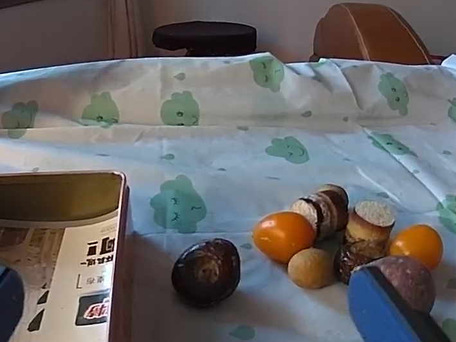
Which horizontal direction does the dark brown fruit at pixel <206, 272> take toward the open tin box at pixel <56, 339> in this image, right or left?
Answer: Left
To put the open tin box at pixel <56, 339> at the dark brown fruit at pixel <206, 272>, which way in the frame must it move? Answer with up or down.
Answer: Up
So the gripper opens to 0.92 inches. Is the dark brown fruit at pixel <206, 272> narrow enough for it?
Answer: No
